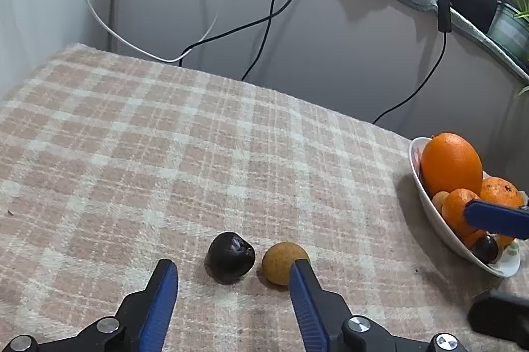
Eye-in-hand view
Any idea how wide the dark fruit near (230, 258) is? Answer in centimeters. About 2.6 cm.
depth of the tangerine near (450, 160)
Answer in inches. About 9.0 in.
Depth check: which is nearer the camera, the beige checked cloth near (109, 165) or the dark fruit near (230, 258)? The dark fruit.
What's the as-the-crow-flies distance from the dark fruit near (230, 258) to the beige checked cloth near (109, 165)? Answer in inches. About 4.1 in.
